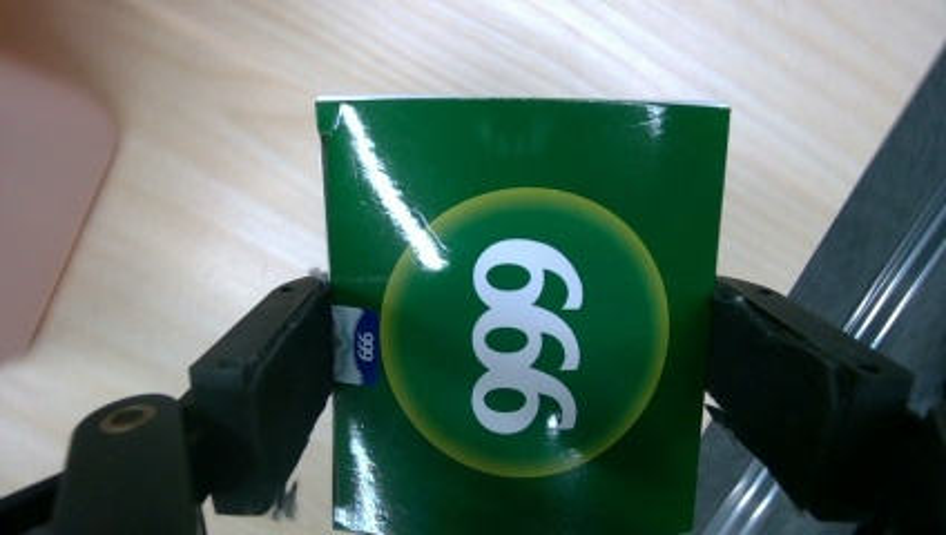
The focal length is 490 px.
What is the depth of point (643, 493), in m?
0.09
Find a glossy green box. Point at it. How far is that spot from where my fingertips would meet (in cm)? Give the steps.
Where the fingertips would meet: pixel (510, 295), depth ≈ 11.2 cm
Glossy green box: pixel (523, 210), depth ≈ 8.7 cm
Forward = object depth − fingertip depth = 8.7 − 11.2 = -2.5 cm
Right of the fingertips ≈ 0.0 cm
Down from the fingertips ≈ -1.7 cm
Straight-line distance = √(forward² + right² + down²) = √((-2.5)² + 0.0² + (-1.7)²) = 3.0 cm
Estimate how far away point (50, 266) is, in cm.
23.1
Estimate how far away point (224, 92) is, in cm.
23.5
